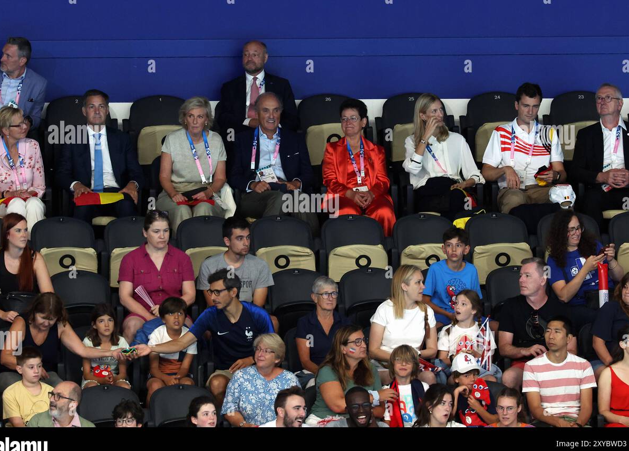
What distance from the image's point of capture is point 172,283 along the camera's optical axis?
14428mm

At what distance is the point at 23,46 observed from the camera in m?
17.2

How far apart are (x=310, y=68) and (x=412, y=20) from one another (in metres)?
0.90

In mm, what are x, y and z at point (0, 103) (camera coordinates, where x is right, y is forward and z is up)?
(-2272, 17404, 884)

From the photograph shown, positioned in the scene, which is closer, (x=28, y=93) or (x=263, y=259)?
(x=263, y=259)

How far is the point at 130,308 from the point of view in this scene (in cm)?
1413

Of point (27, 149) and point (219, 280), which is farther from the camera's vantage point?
point (27, 149)

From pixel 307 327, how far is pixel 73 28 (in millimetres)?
5552

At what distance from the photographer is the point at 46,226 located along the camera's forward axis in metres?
15.2

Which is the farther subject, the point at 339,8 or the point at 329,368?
the point at 339,8

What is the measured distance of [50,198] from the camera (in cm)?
1614

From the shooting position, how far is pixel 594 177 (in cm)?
1685

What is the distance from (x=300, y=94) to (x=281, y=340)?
6163 millimetres

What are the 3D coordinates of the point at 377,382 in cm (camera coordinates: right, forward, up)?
(34, 1312, -86)

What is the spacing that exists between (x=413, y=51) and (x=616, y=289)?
546 centimetres

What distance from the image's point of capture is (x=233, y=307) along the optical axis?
44.5 ft

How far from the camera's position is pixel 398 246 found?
15.6m

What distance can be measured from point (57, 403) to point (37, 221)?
3692 mm

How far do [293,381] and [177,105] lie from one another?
17.9ft

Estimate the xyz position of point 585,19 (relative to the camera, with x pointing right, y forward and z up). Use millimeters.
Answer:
(2157, 19131, 1638)

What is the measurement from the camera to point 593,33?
19.1 metres
